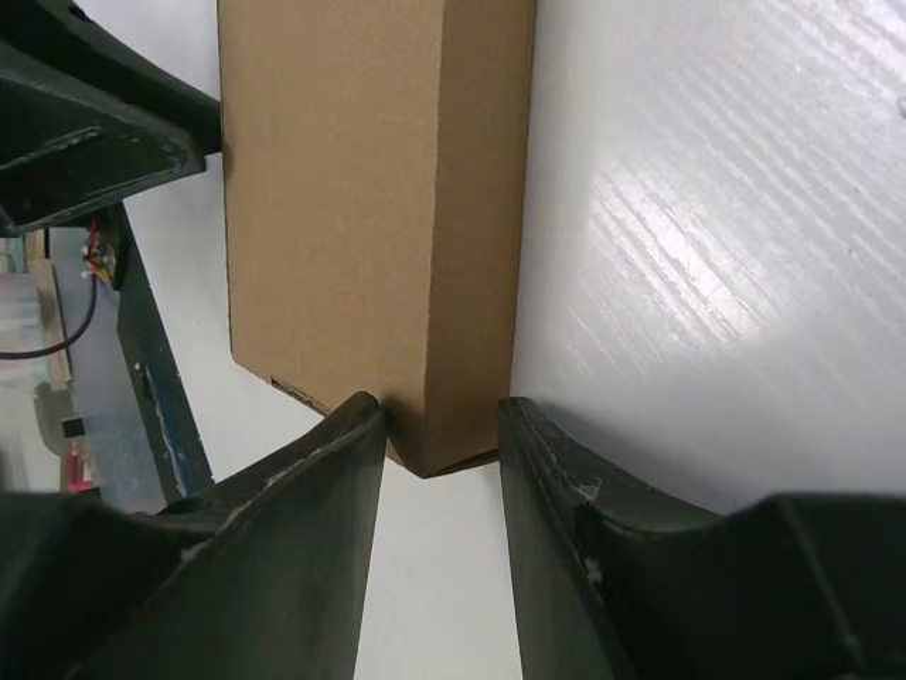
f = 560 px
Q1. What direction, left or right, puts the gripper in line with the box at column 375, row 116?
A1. Left

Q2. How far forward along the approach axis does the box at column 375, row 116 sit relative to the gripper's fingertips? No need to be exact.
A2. 5 cm

